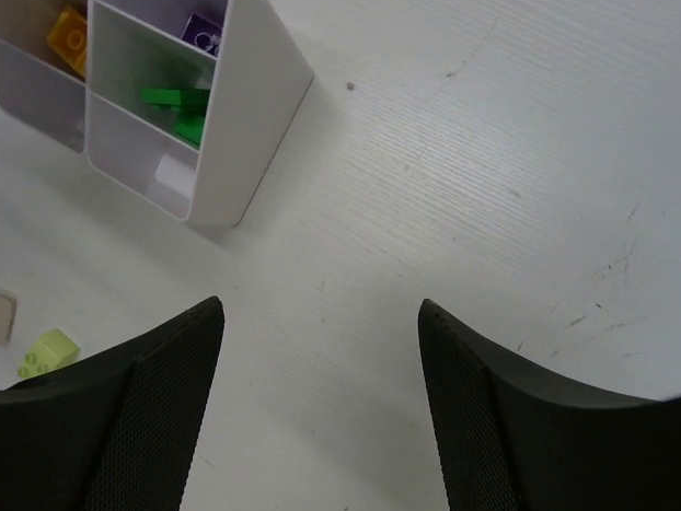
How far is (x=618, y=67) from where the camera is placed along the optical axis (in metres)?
0.284

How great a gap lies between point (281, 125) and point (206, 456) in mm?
279

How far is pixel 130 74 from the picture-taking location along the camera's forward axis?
0.295 m

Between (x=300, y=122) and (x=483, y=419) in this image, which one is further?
(x=300, y=122)

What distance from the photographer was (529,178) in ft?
0.975

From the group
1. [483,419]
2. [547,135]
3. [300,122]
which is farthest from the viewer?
[300,122]

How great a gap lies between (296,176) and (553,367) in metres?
0.233

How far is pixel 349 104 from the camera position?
329mm

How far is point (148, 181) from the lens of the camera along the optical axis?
362 millimetres

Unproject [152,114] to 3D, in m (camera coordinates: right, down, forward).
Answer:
(-0.139, -0.105, 0.316)

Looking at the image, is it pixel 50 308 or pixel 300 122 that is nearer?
pixel 300 122

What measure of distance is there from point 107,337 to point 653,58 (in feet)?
1.542

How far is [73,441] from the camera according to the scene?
65 mm

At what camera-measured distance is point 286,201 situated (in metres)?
0.340

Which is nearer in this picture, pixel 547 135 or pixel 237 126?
pixel 237 126

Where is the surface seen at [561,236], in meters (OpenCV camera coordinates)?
(0.150, -0.013, 0.292)

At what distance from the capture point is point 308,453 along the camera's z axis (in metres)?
0.334

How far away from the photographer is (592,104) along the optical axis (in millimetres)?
288

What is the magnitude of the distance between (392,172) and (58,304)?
328 mm

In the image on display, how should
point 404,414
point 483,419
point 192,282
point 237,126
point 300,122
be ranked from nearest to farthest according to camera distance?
point 483,419
point 237,126
point 404,414
point 300,122
point 192,282

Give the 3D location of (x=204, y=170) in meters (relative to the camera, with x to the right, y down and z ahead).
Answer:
(-0.085, -0.053, 0.265)

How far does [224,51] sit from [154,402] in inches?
7.70

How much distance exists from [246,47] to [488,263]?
20.9 centimetres
